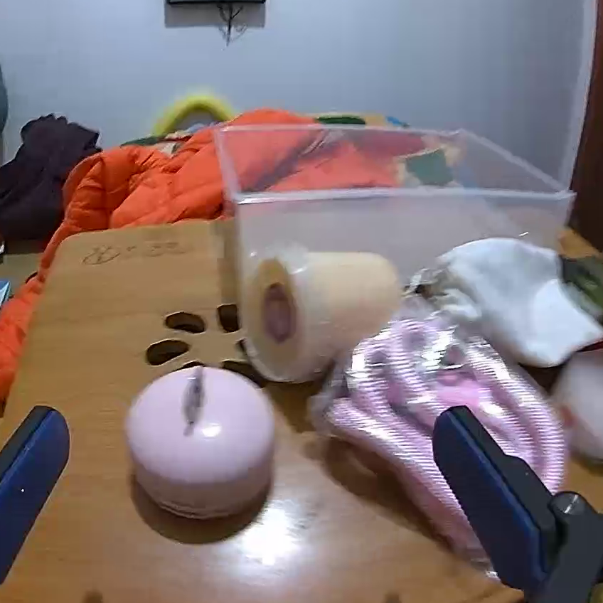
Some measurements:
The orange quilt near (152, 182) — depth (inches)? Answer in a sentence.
In this image, the depth of the orange quilt near (152, 182) is roughly 19.3 inches.
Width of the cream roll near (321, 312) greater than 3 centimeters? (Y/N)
Y
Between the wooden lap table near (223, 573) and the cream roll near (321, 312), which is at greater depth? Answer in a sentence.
Between the wooden lap table near (223, 573) and the cream roll near (321, 312), the greater distance from the camera belongs to the cream roll.
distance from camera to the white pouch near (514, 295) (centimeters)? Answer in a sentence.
The white pouch near (514, 295) has a depth from the camera of 22.1 centimeters.
